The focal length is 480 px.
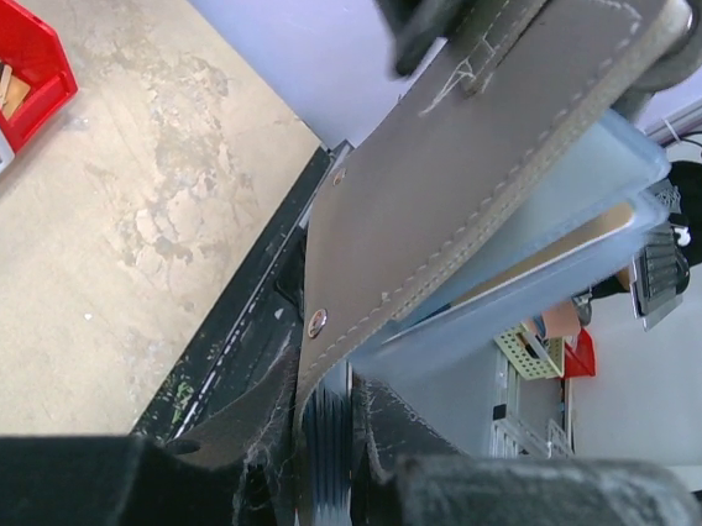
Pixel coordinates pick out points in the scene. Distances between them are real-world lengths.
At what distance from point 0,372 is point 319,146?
61.3cm

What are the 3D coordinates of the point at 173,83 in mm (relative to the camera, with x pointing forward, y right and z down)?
(682, -249, -252)

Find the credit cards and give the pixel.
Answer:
[546, 258]

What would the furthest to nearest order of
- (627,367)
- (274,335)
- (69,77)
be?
(627,367) → (274,335) → (69,77)

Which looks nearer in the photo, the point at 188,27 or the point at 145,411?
the point at 145,411

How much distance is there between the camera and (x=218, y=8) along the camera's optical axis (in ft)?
2.672

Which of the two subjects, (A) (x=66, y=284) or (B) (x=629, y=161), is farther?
(A) (x=66, y=284)

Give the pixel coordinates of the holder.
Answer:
(475, 187)

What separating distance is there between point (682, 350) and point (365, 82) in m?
2.959

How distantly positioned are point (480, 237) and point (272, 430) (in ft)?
0.159

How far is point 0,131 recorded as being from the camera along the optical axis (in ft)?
1.425

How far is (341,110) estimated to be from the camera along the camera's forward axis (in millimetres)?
888

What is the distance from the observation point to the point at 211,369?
21.20 inches

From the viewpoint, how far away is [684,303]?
307.6 centimetres

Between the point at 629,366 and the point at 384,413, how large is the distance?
353.6 cm

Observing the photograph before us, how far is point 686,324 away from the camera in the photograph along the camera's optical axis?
2.956 metres

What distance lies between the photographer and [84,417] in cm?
43.0

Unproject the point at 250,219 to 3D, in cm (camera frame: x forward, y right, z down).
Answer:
(67.8, -14.1, -6.1)

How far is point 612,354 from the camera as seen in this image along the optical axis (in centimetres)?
322.5
